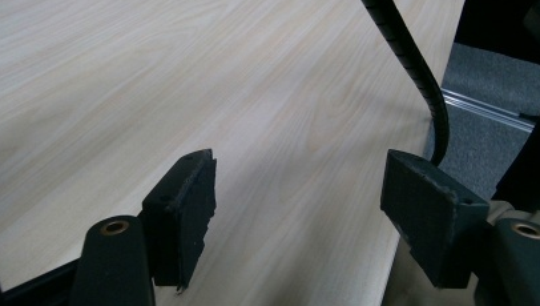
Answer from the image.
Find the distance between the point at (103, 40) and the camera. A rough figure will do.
27 cm
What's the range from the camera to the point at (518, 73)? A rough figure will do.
138 cm
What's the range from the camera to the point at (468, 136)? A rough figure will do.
111 cm
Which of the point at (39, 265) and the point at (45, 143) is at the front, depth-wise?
The point at (39, 265)
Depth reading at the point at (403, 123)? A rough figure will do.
22 cm
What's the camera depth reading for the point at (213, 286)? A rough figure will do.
14 cm
